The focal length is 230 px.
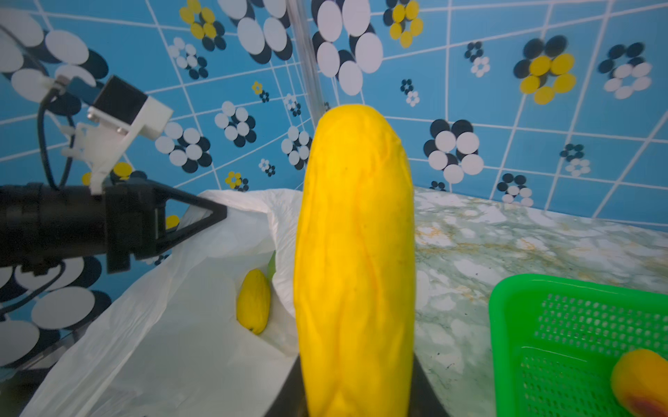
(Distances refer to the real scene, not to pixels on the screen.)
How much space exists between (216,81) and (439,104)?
571mm

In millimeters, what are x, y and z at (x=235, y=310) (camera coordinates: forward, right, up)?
(452, -229, -199)

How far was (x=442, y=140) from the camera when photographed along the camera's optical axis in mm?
646

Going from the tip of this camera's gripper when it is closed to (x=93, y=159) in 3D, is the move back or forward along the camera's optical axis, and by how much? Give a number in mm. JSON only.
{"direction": "forward", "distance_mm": 110}

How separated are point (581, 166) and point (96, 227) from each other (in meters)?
0.768

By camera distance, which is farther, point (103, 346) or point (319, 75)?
point (319, 75)

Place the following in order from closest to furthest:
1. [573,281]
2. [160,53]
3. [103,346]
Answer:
1. [103,346]
2. [573,281]
3. [160,53]

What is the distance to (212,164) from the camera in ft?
2.019

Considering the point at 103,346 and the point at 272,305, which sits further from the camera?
the point at 272,305

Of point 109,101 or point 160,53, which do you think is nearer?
point 109,101

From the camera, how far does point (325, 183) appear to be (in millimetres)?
62

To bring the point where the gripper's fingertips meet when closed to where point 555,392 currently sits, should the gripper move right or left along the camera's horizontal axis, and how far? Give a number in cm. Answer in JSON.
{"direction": "right", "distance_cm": 23.9}

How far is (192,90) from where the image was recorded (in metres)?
0.547

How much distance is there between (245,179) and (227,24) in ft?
1.214

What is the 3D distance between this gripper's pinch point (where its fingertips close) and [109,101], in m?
0.270

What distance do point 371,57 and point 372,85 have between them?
0.067 m

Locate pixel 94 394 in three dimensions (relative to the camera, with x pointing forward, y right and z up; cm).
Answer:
(22.4, -24.8, -17.3)

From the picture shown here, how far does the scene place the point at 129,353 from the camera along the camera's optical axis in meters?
0.251

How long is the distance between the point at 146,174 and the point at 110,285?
23.5cm

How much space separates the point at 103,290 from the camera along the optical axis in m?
0.489

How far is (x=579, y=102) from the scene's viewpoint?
45.3cm

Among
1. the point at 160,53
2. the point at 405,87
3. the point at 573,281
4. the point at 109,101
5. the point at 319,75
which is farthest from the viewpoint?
the point at 319,75

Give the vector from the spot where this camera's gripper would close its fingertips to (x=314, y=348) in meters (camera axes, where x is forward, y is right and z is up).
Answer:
(-0.041, -0.008, 0.019)

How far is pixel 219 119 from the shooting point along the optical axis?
0.607m

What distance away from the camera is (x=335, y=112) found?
7.3 centimetres

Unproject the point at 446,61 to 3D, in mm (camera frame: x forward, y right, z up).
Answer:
(555, 222, 313)

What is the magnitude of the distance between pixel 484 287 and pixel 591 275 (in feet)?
0.577
